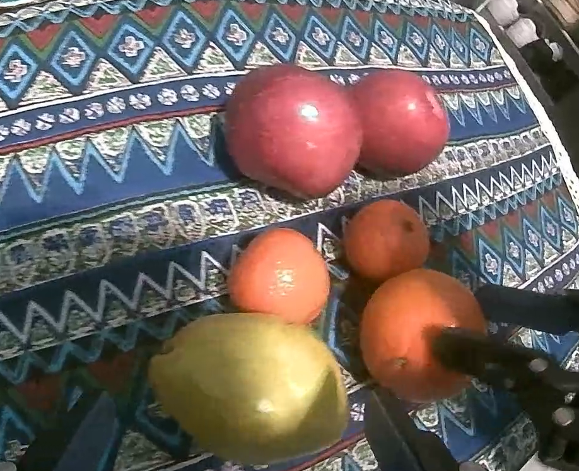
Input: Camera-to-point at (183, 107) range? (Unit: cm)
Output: About 21.6 cm
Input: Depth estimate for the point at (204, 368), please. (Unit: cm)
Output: About 12.2 cm
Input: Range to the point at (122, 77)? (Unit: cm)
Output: About 20.4 cm
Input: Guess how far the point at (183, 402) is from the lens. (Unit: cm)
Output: About 12.1 cm
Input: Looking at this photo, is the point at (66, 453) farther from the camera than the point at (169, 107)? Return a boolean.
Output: False
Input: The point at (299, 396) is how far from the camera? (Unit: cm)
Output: About 12.5 cm
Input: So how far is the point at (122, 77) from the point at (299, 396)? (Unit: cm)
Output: About 20.0 cm
